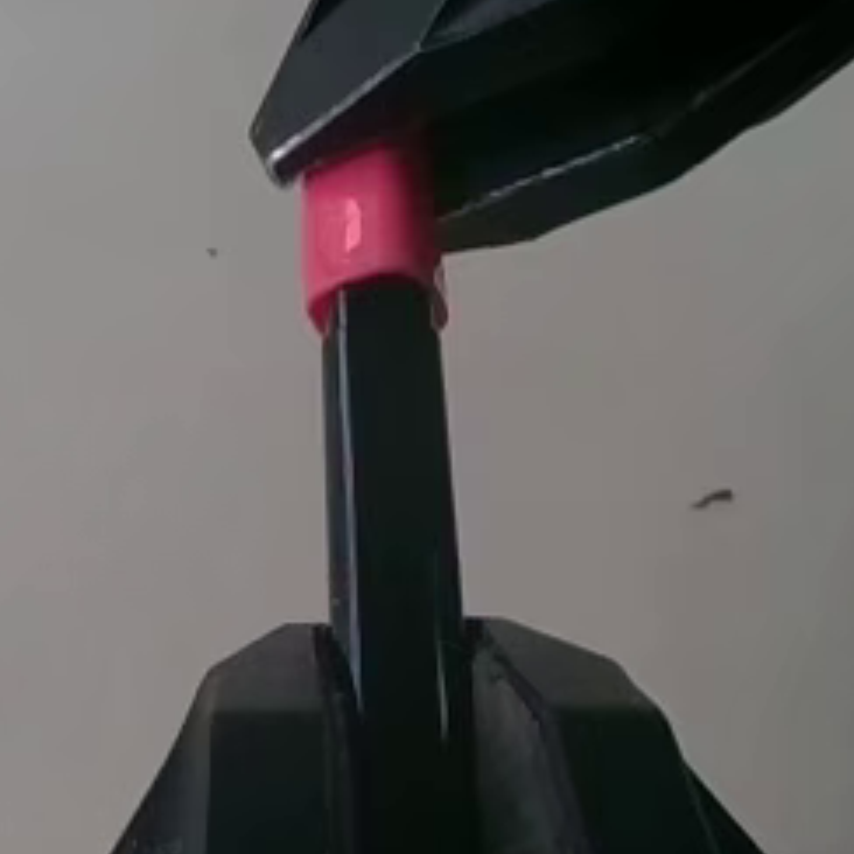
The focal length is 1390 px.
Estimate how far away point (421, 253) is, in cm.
10.3
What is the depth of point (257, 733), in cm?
7.6
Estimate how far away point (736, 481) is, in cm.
17.9
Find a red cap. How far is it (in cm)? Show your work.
Position in the image: (372, 225)
Opposite edges: (301, 239), (430, 235)
Size in the image = √((430 − 301)² + (239 − 235)²) = 129 px
Actual size ≈ 1.0 cm
Depth = focal length × actual size ÷ size in the image = 1390 × 1.0 ÷ 129 = 10.8 cm
